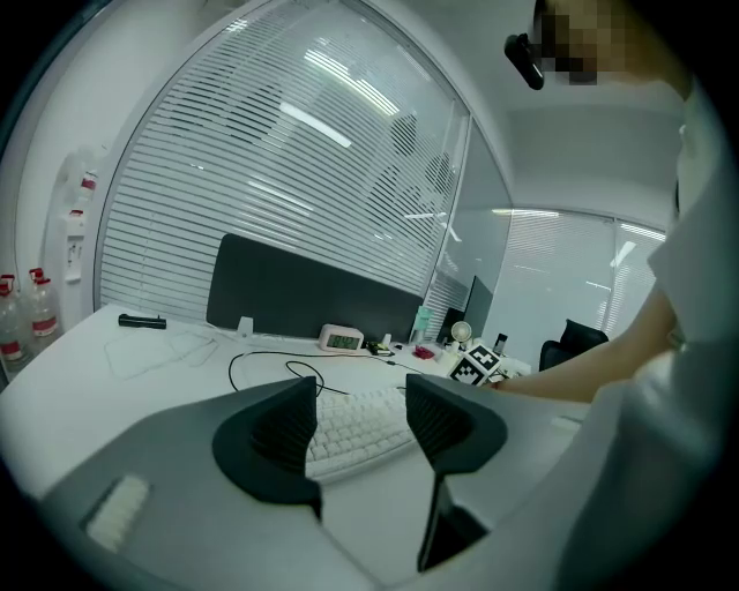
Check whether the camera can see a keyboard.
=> yes
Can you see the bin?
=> no
